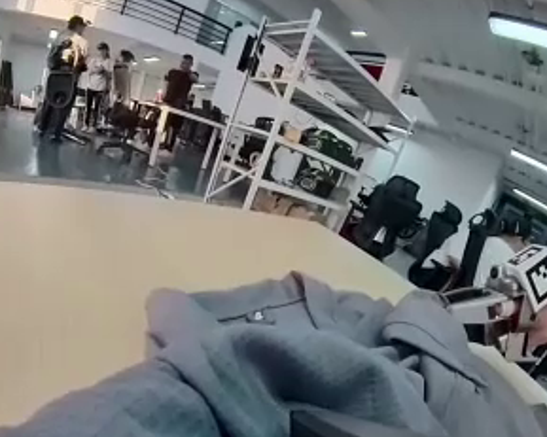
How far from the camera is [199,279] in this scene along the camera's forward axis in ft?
0.99

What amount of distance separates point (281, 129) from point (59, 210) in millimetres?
2070

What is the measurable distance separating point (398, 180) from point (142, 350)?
2.89 m

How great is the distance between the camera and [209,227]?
19.13 inches

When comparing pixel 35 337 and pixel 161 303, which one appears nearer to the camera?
pixel 35 337

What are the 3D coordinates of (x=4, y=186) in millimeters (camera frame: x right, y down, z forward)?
(-412, -73, 333)

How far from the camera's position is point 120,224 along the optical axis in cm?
36.4

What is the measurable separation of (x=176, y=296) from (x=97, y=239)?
16.3 cm

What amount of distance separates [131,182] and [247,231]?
2.34 m

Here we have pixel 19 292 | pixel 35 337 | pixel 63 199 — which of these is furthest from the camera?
pixel 63 199

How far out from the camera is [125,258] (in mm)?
284

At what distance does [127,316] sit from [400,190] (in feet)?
9.34

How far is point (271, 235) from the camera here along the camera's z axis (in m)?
0.59

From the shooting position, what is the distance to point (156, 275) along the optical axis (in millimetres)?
274

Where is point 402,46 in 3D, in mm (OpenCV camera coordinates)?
(1649, -2176, 3424)

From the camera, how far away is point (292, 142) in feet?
7.47

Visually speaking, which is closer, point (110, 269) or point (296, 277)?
point (110, 269)

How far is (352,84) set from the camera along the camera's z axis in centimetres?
289.3

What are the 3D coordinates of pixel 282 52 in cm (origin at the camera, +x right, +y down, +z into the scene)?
(12.6, -149.6, 251.2)

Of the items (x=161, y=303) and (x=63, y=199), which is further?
(x=63, y=199)

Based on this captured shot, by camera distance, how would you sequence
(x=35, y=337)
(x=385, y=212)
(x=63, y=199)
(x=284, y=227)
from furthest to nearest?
(x=385, y=212) → (x=284, y=227) → (x=63, y=199) → (x=35, y=337)

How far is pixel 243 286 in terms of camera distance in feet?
1.02

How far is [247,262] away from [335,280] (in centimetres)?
16.5
